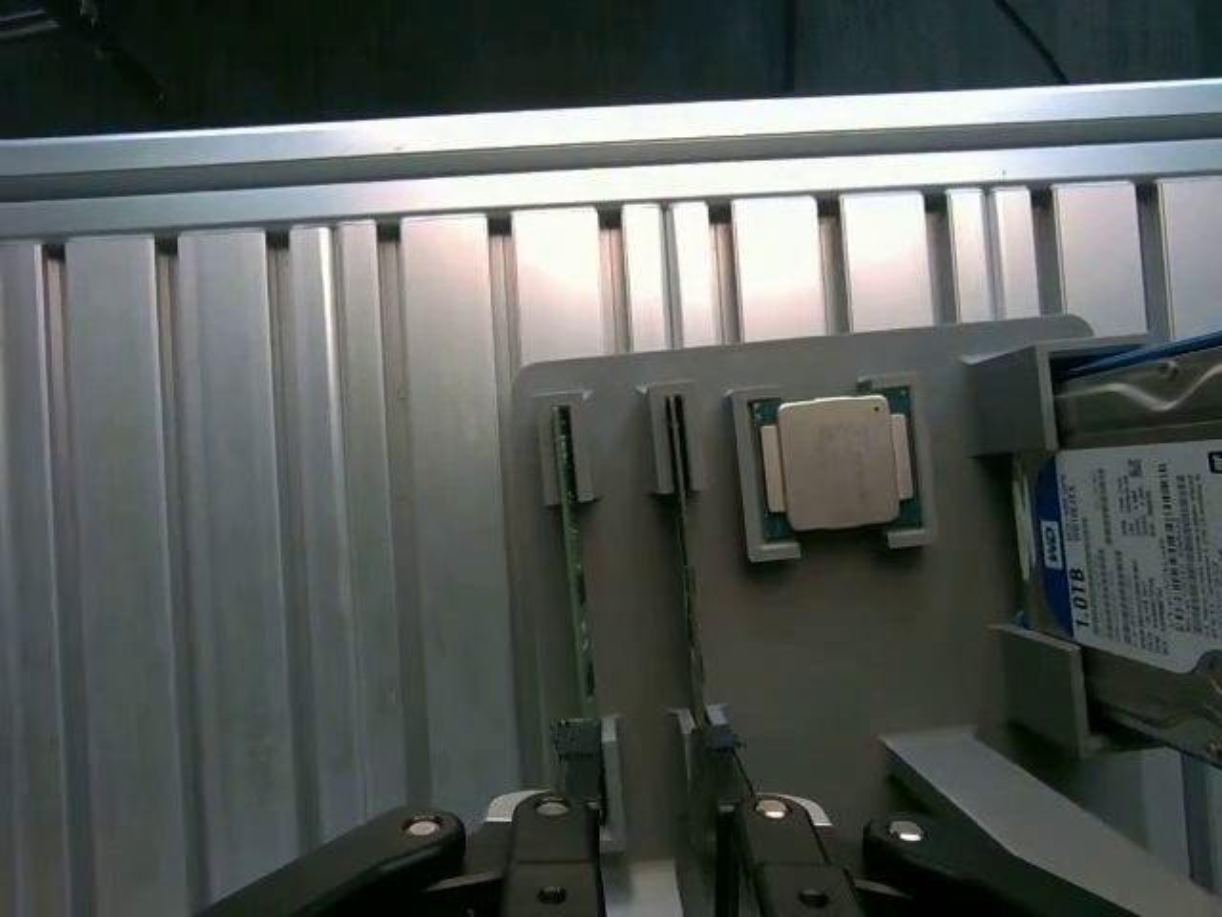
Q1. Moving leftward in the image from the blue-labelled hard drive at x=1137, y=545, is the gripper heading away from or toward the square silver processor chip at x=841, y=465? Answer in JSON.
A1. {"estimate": "toward"}

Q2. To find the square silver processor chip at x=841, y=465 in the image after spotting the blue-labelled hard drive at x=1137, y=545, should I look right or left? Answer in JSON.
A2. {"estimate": "left"}

